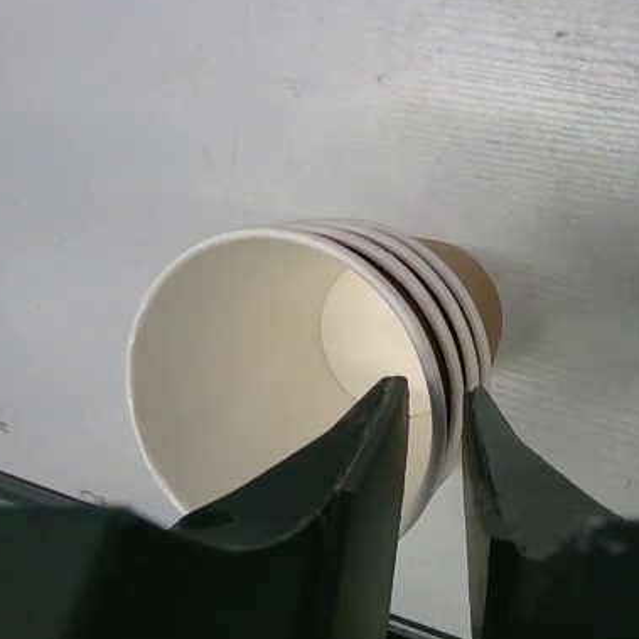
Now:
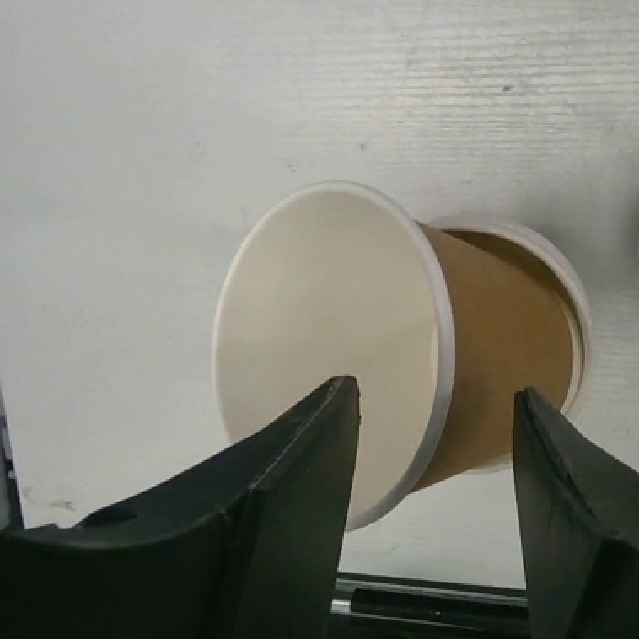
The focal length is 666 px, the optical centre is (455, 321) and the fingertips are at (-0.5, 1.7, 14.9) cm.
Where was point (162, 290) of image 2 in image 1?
[134, 208]
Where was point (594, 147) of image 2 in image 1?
out of view
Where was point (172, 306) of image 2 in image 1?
[142, 227]
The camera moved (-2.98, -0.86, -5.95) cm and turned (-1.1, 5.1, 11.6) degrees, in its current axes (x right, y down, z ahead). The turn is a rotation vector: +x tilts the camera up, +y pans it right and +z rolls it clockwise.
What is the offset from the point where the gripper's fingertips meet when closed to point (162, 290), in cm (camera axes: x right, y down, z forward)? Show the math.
In image 1: (134, 208)
Lens distortion: small
Without the rotation = (134, 208) rotated by (1.1, -5.1, -11.6) degrees = (38, 266)
Parallax in x = 38 − 162 = -124 px
Pixels from centre = 38 − 455 = -417 px
Depth = (focal length × move right − pixels from centre × move ahead) ÷ parallax = (666 × (-2.98) − (-417) × (-5.95)) ÷ (-124) = (-1984.68 − 2481.15) ÷ (-124) = -4465.83 ÷ (-124) = 36.0 cm
Right of the camera = (x − centre x) × depth ÷ focal length = (162 − 455) × 36.0 ÷ 666 = -15.8 cm
Down from the camera = (y − centre y) × depth ÷ focal length = (290 − 321) × 36.0 ÷ 666 = -1.7 cm
Offset = (right, down, depth) − fingertips = (-15.8, -1.7, 36.0) − (-0.5, 1.7, 14.9) = (-15.3, -3.4, 21.1) cm
Between the fingers? no
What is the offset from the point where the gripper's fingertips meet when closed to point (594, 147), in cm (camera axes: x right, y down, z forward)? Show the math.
In image 1: out of view, so can't triangulate
Depth by eye ≈ 31.1 cm
Right of the camera = (x − centre x) × depth ÷ focal length = (594 − 455) × 31.1 ÷ 666 = 6.5 cm
Down from the camera = (y − centre y) × depth ÷ focal length = (147 − 321) × 31.1 ÷ 666 = -8.1 cm
Offset = (right, down, depth) − fingertips = (6.5, -8.1, 31.1) − (-0.5, 1.7, 14.9) = (7.0, -9.8, 16.2) cm
Between the fingers? no
